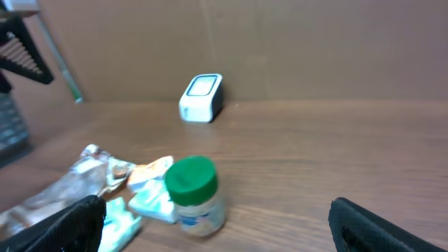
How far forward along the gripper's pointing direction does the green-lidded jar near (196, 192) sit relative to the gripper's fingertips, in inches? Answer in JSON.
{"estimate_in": 4.9}
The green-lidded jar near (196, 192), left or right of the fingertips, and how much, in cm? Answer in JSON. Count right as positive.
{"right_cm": -2.9}
